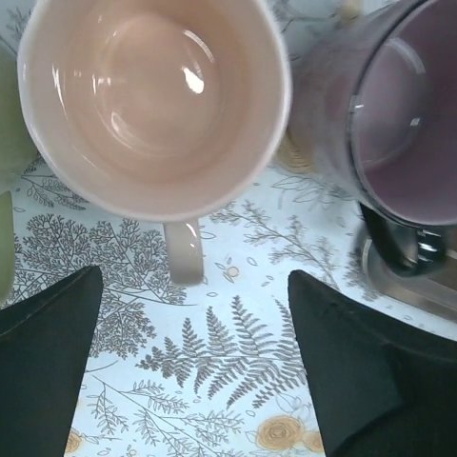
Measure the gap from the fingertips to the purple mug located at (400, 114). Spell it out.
sixteen centimetres
